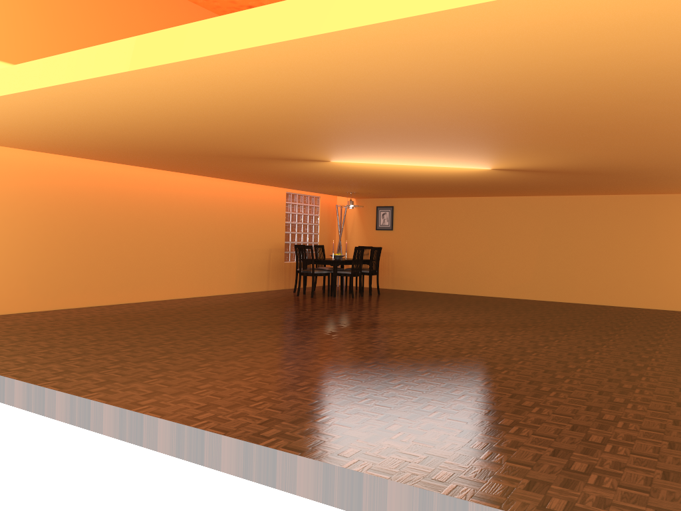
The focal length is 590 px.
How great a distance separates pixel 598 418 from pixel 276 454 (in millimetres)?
1728

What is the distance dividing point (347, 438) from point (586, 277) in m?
7.71

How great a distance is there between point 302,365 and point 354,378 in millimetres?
504

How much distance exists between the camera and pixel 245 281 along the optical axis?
9.53 meters

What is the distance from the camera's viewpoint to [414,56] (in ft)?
8.55

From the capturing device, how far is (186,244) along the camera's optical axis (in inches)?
331

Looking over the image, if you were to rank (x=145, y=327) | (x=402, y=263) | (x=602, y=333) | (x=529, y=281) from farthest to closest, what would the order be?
(x=402, y=263) → (x=529, y=281) → (x=602, y=333) → (x=145, y=327)

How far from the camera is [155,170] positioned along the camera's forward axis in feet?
25.9

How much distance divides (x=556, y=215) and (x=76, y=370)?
25.8 ft

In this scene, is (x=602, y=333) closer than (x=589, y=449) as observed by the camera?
No

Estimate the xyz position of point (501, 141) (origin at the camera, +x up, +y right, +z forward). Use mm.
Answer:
(906, 1280, 4682)

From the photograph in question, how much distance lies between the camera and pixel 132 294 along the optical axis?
7.66m

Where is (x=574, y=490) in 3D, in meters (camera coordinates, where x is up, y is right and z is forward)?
(-0.86, 0.86, 2.16)

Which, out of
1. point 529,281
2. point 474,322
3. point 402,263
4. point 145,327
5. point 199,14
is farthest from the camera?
point 402,263

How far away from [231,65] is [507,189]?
6563 mm

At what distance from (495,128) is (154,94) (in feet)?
7.51

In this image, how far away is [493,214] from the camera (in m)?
10.1

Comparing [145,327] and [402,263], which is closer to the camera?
[145,327]

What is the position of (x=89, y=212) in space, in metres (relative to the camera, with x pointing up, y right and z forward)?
(0.52, -3.02, 7.09)

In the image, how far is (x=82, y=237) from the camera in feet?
23.0

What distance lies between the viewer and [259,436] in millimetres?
2649

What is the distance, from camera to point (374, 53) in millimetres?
2585
